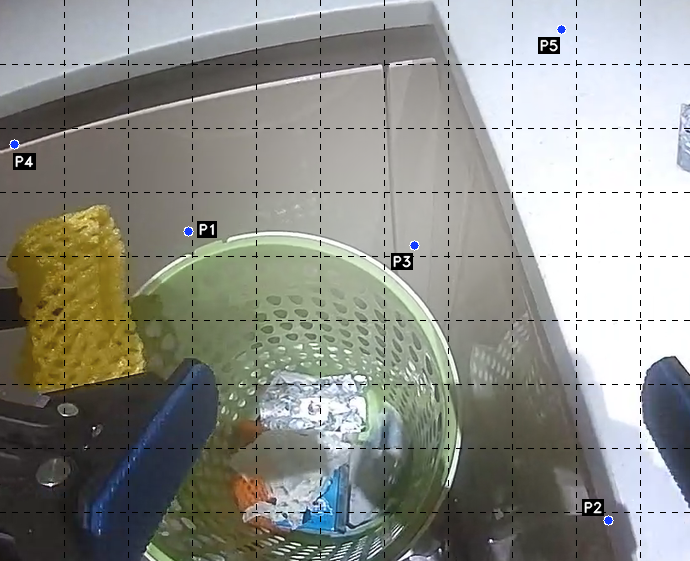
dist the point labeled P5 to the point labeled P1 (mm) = 355
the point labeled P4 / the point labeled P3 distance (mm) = 397
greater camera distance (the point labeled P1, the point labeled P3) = point labeled P3
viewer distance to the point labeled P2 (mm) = 149
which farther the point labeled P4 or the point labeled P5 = point labeled P4
